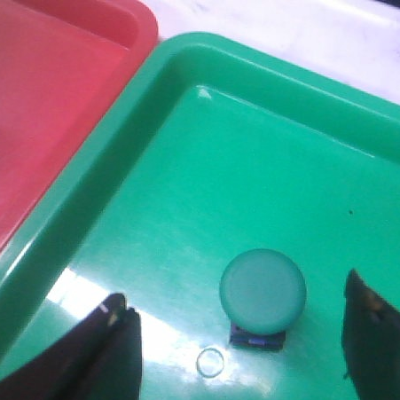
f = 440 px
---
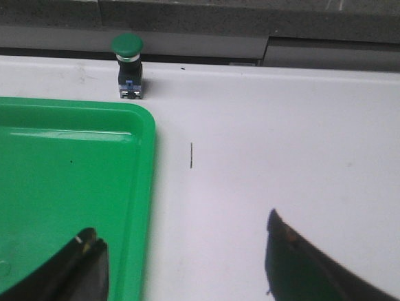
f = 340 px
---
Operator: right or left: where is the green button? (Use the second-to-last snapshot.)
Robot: Right
